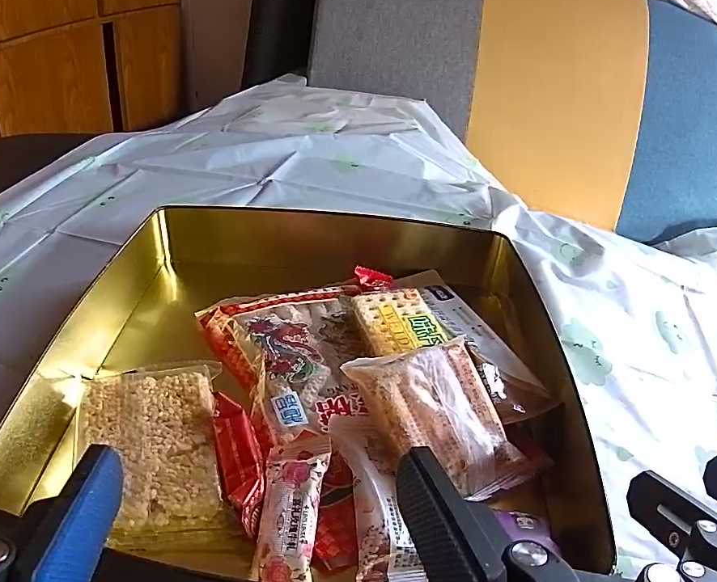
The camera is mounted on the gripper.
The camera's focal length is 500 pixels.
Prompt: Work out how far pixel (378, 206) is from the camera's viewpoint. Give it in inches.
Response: 19.7 inches.

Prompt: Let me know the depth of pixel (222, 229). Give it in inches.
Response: Close to 14.8 inches.

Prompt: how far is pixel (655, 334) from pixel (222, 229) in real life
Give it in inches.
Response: Around 15.0 inches, point to point.

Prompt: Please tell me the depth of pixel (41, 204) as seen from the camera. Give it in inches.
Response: It's 18.4 inches away.

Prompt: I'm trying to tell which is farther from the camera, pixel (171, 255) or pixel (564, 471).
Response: The farther one is pixel (171, 255).

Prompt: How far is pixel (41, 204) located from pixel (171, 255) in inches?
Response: 8.9 inches or so.

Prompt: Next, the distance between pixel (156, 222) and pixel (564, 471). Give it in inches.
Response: Close to 12.8 inches.

